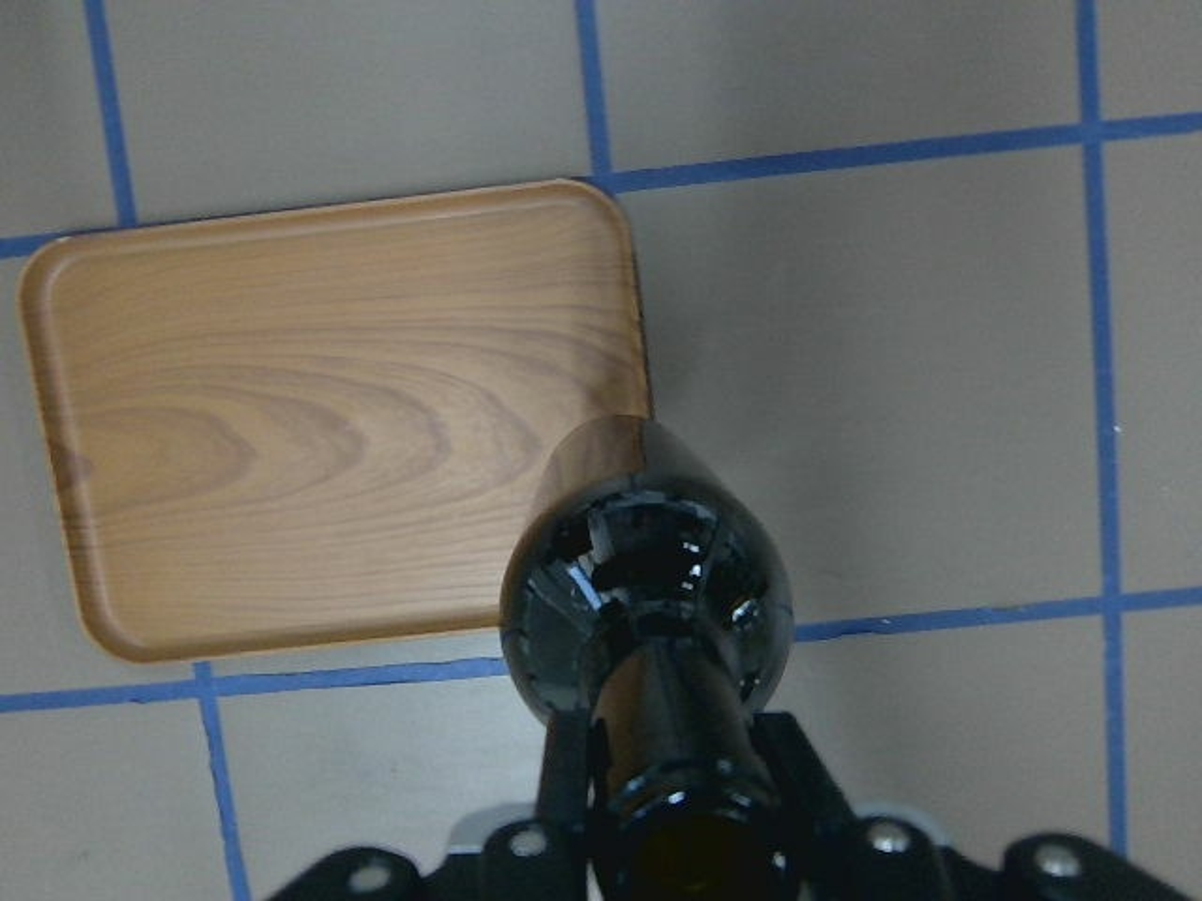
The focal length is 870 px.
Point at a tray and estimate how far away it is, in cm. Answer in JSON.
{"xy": [307, 408], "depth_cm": 45.0}
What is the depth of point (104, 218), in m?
0.441
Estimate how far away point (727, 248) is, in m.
0.439
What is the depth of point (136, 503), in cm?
45.7
